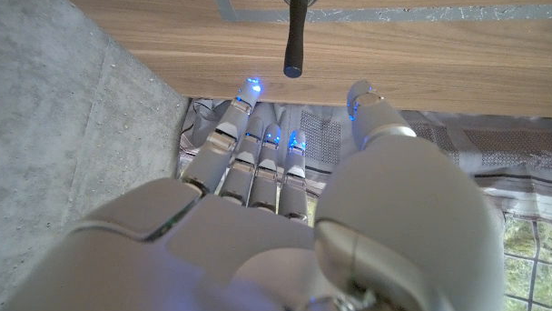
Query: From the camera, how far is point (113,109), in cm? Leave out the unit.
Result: 38.1
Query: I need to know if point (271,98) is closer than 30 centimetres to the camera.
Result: no
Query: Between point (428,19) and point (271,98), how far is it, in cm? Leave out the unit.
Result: 32.4
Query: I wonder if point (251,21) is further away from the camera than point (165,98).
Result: no
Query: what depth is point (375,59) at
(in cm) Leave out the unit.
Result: 33.1
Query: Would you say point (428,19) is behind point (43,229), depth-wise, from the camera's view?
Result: no
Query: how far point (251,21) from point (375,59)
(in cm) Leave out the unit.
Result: 20.4
